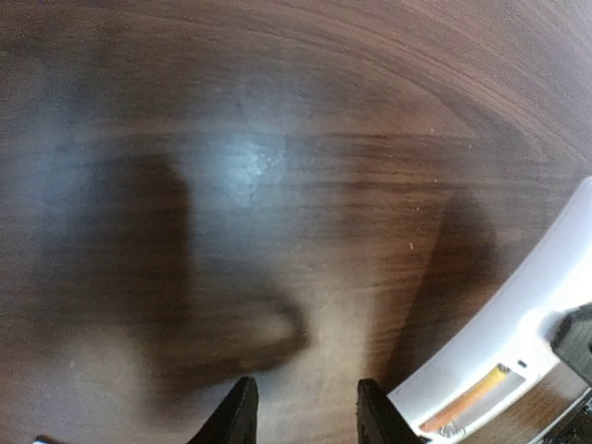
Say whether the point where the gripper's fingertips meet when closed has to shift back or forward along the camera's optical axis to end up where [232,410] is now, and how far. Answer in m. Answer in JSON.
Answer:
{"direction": "back", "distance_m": 0.022}

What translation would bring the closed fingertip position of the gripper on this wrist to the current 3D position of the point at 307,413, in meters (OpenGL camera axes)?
(0.000, -0.024, -0.023)

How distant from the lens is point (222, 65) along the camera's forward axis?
91 mm

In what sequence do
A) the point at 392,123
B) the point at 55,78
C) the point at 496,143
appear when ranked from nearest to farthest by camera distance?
the point at 55,78
the point at 392,123
the point at 496,143

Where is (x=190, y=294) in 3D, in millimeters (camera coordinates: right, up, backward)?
(-37, -21, -96)

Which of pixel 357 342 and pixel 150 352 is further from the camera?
pixel 357 342

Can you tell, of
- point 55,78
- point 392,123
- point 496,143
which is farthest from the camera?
point 496,143

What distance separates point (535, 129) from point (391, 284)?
14.3cm

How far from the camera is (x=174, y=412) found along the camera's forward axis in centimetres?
9.7

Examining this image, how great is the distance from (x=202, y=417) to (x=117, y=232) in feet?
0.247

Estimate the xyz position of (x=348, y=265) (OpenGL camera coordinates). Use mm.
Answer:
(16, -12, -114)

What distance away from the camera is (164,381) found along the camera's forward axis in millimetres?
95

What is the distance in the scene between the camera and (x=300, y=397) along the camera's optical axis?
4.49 inches

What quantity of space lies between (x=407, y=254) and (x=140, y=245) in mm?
101

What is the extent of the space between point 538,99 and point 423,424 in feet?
0.668

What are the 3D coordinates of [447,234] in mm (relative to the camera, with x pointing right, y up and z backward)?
(65, -1, -130)

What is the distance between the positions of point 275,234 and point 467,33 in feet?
0.475

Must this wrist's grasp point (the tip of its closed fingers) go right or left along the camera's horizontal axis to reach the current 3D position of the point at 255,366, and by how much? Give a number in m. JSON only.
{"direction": "left", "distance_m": 0.019}

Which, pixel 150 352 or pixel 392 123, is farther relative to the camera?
pixel 392 123

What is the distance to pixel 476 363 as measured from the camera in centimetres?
9.1

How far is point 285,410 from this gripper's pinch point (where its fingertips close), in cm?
2.9

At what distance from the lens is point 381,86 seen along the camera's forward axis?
0.112m

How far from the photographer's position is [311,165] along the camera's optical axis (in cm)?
10.6

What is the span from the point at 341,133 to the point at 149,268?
0.264 feet

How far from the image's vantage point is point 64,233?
80 millimetres

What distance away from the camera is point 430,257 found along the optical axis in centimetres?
12.8
